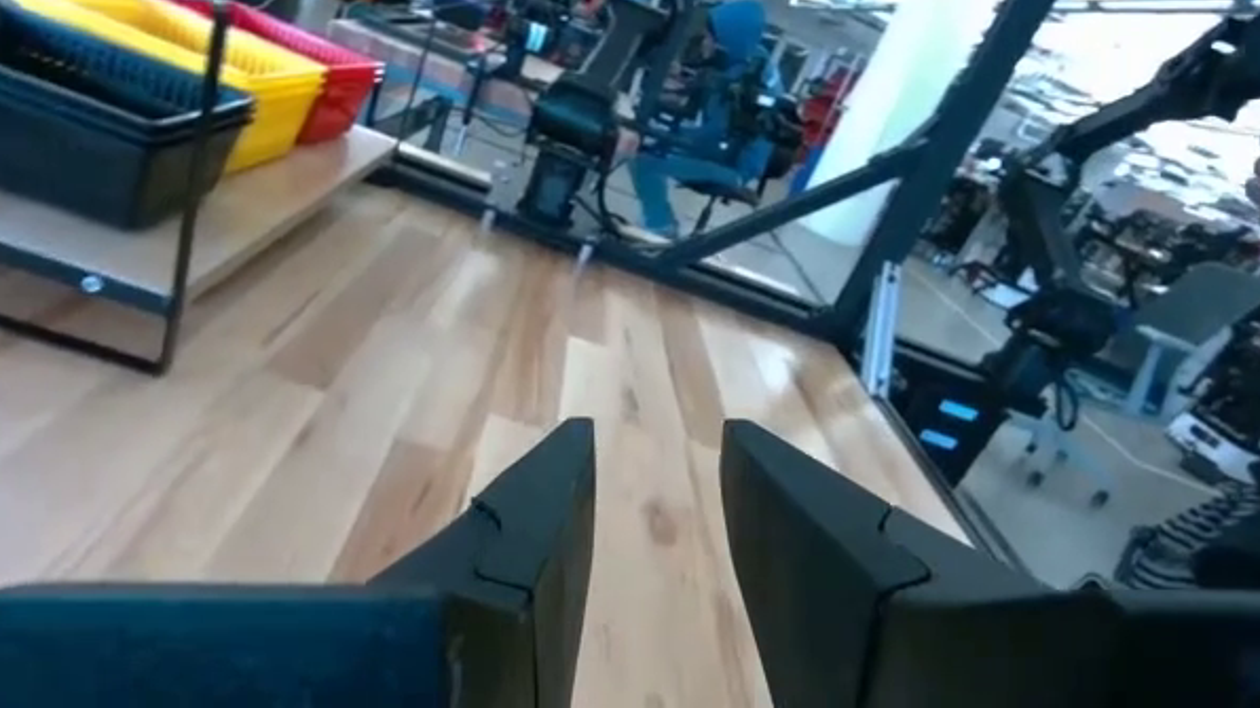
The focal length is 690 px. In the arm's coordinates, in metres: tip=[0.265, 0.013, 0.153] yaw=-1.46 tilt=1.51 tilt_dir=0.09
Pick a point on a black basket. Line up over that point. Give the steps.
Black basket: at (60, 113)
Going straight down, the gripper lands: below the image
Offset right in the image ~ -0.258 m
Offset up in the image ~ 0.234 m
Image right, in the arm's axes = (cos(yaw), sin(yaw)) = (cos(-1.46), sin(-1.46)) = (0.111, -0.994)
Image up, in the arm's axes = (-sin(yaw), cos(yaw)) = (0.994, 0.111)
Move = offset right * image right + offset up * image up = -0.258 * (0.111, -0.994) + 0.234 * (0.994, 0.111) = (0.204, 0.282) m
Goal = tip + move = (0.265, 0.013) + (0.204, 0.282) = (0.469, 0.295) m
Length of the move = sqrt(0.204**2 + 0.282**2) = 0.348 m
Lined up to begin with (within 0.02 m)? 0.348 >= 0.02, so no
